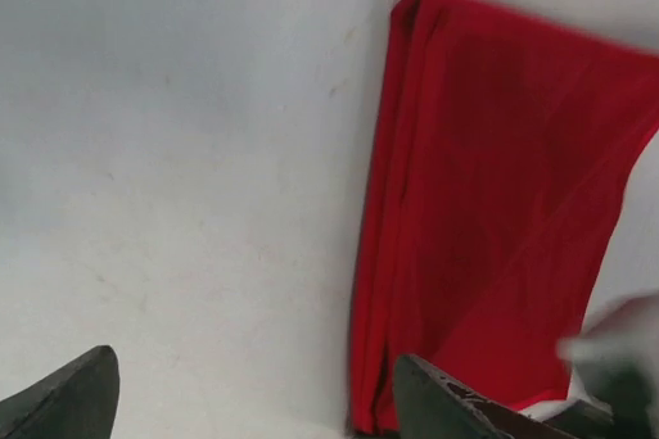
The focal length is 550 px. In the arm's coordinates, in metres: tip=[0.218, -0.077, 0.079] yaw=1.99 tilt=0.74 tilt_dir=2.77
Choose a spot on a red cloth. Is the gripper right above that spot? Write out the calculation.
Red cloth: pixel (526, 105)
Spot straight below the gripper: (145, 284)
Offset right in the image ~ 0.206 m
Offset up in the image ~ 0.058 m
Image right, in the arm's axes = (cos(yaw), sin(yaw)) = (cos(1.99), sin(1.99)) = (-0.407, 0.913)
Image up, in the arm's axes = (-sin(yaw), cos(yaw)) = (-0.913, -0.407)
Move = offset right * image right + offset up * image up = 0.206 * (-0.407, 0.913) + 0.058 * (-0.913, -0.407) = (-0.137, 0.164) m
Target = tip + move = (0.218, -0.077) + (-0.137, 0.164) = (0.081, 0.087) m
Length of the move = sqrt((-0.137)**2 + 0.164**2) = 0.214 m
Lined up (within 0.02 m)? 0.214 >= 0.02, so no
